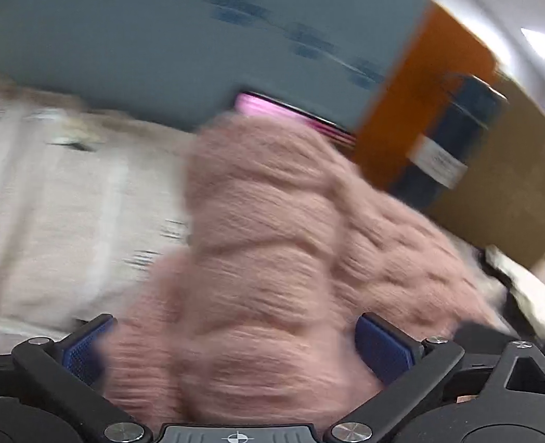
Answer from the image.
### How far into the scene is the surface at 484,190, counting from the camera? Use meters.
0.599

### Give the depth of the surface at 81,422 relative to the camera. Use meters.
0.059

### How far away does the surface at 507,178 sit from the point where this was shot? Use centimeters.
59.1

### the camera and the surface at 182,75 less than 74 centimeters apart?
yep

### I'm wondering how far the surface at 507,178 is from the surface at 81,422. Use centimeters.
70.7

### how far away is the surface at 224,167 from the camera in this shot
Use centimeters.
12.3

